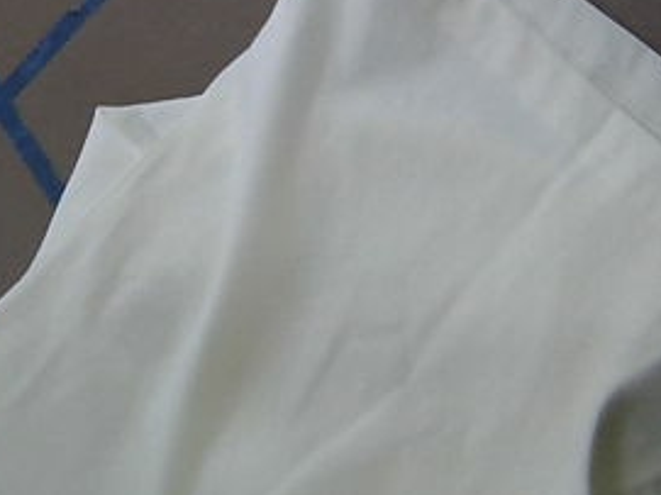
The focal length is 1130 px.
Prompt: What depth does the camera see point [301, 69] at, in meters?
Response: Close to 0.388m.

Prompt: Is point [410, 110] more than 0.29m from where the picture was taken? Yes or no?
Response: Yes

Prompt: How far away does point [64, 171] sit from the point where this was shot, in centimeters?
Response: 43.0cm from the camera.

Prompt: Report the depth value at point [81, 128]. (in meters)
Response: Close to 0.429m.

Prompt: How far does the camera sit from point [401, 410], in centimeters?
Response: It's roughly 35.8cm from the lens.

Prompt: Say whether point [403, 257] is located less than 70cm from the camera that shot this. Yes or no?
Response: Yes

